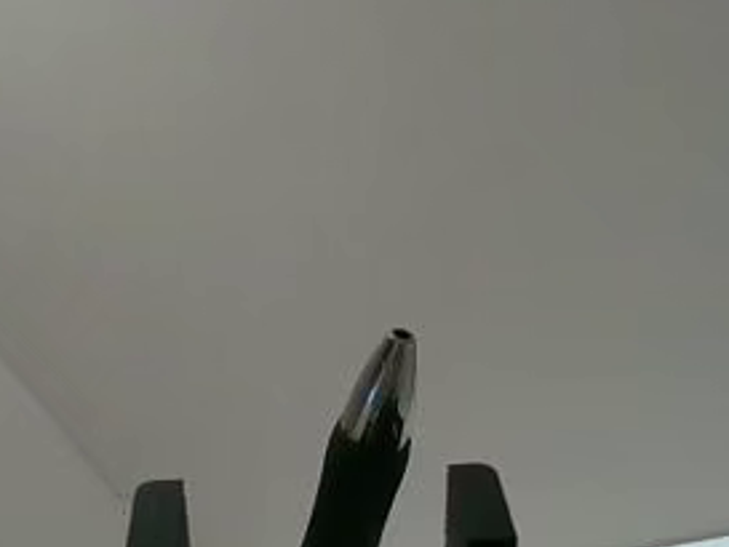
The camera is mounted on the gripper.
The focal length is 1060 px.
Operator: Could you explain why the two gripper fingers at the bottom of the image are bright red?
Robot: The two gripper fingers are not bright red; they are dark grey or black.
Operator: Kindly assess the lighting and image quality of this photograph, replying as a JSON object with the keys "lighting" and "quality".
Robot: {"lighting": "dim and fairly even", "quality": "low resolution and slightly soft"}
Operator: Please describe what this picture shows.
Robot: The picture shows a dark pen with a shiny metallic tip pointing upward between two dark gripper fingers, against a plain grey surface that appears to be a ceiling.
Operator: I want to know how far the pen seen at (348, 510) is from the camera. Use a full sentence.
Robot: Seen from the camera, the pen seen at (348, 510) lies at a depth of 155 mm.
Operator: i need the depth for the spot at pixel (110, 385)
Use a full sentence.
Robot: The spot at pixel (110, 385) is at a depth of 834 mm.
